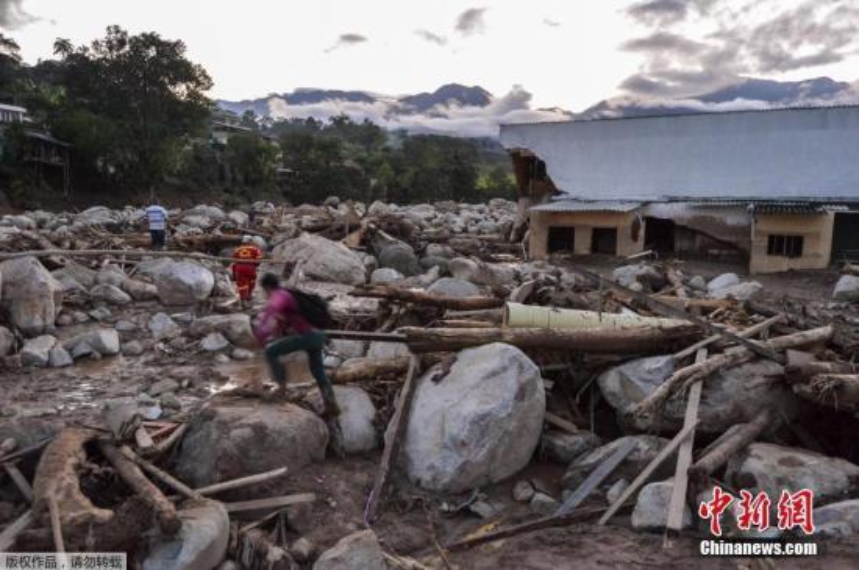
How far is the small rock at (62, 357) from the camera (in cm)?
821.9
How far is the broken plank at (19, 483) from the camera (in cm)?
486.7
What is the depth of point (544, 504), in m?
5.477
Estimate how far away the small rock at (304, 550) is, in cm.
473.8
